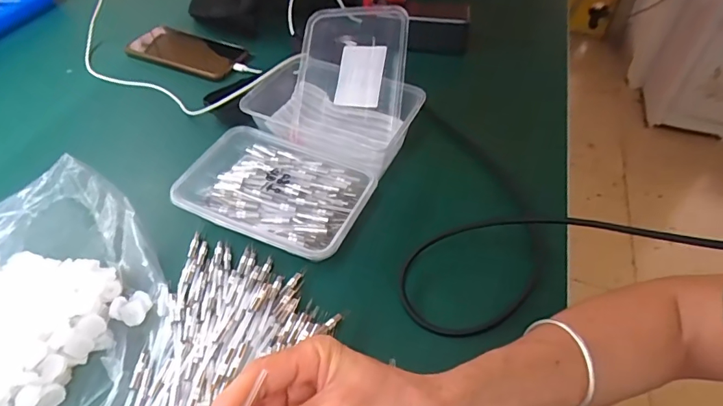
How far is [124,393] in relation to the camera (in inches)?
13.28

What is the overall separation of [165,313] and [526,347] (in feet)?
0.910

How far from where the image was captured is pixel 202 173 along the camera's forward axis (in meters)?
0.470

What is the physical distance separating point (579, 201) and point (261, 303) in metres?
1.461

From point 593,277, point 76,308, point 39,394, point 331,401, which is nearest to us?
point 331,401

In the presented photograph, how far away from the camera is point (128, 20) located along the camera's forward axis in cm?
139.2

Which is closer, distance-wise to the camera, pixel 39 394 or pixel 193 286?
pixel 39 394

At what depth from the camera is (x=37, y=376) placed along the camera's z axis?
0.334m

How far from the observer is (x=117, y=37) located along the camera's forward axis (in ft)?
4.648

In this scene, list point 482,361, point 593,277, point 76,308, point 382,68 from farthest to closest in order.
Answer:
point 593,277 > point 382,68 > point 76,308 > point 482,361

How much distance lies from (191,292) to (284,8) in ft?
1.530

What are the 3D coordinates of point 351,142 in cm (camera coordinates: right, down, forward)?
(-1.1, -6.9, 53.3)

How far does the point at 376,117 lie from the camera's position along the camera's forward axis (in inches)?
21.03

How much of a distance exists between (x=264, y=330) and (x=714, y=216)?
5.875 feet

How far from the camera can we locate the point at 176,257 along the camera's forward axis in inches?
29.12

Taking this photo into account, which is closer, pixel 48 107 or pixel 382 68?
pixel 382 68

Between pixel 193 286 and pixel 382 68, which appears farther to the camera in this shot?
pixel 382 68

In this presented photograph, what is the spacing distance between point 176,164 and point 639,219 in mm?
1508

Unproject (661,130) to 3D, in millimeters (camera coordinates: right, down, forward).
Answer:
(1142, -275, 1783)

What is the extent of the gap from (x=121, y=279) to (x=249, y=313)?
0.418 feet

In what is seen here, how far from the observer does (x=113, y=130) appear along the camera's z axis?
0.672m

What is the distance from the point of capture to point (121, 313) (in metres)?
0.376

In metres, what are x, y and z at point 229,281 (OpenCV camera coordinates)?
(-0.112, 0.067, 0.398)
